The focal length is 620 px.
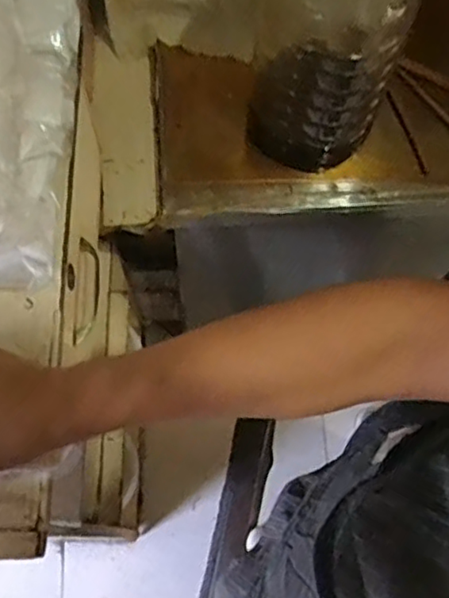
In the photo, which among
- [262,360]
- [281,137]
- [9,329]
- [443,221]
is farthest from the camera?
[443,221]

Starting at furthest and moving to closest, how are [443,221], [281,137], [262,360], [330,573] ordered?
[443,221]
[281,137]
[330,573]
[262,360]

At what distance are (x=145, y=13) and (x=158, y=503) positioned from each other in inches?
40.15

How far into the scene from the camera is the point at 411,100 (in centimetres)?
87.0

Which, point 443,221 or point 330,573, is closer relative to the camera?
point 330,573

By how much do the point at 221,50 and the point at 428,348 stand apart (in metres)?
0.650

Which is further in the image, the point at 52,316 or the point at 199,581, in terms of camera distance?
the point at 199,581

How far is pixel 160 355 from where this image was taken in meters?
0.376

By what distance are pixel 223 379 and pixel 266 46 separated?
0.457 metres

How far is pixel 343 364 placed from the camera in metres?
0.374

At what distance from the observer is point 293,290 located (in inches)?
57.12

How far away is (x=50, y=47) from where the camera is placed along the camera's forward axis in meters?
0.563

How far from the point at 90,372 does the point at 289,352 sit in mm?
122

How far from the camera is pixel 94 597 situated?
4.443 ft

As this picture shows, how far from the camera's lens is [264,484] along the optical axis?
138.2cm

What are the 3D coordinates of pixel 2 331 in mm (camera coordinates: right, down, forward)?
(-186, 28, 511)

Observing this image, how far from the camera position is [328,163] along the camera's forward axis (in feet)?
2.633

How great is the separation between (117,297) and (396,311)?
89.4 centimetres

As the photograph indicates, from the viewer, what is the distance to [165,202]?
2.641 ft

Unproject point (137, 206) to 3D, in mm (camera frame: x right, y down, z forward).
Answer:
(-118, -124, 838)

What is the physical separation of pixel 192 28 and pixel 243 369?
65.2cm

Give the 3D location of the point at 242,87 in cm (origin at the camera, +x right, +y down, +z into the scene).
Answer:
(2.4, -30.3, 90.5)

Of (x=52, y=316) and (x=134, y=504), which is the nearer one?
(x=52, y=316)
